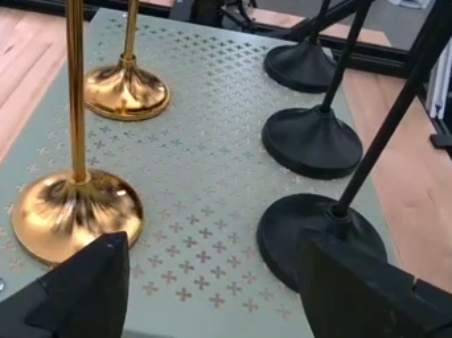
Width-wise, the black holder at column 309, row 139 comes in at 6.8 centimeters.
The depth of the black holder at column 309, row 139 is 28.5 centimeters.
